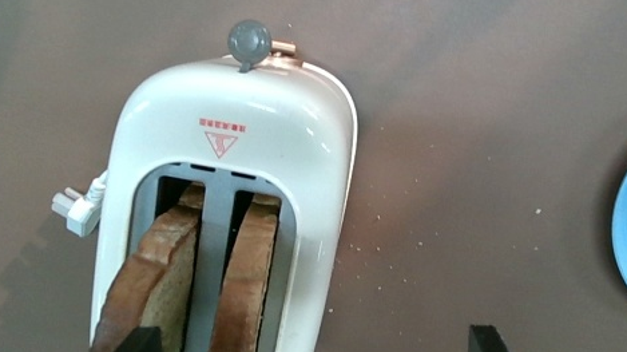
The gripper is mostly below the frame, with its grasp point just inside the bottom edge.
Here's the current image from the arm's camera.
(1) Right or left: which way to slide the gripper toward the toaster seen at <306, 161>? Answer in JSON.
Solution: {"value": "left"}
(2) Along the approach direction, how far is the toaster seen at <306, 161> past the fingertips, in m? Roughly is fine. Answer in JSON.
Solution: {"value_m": 0.11}
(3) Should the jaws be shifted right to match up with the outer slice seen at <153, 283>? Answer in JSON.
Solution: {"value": false}
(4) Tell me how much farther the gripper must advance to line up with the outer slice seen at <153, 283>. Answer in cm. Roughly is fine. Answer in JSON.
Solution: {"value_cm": 6}
